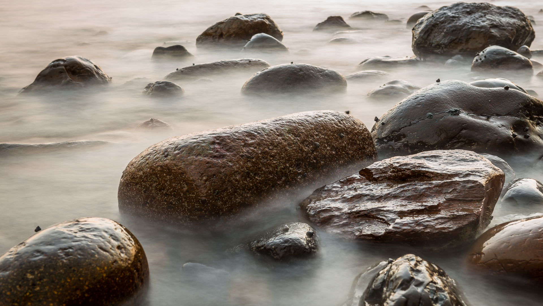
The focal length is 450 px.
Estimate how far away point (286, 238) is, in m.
2.34
